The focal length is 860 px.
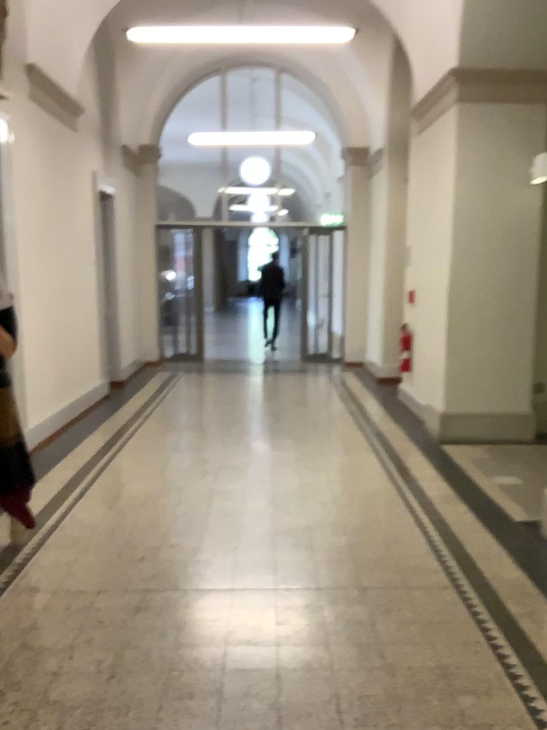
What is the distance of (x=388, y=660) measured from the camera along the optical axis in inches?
123

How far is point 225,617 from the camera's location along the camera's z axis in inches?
139

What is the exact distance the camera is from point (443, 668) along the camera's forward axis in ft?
9.98

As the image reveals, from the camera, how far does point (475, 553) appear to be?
167 inches

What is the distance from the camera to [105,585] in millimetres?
3896

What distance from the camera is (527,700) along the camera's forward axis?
2.81 m

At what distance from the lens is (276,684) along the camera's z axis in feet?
9.62
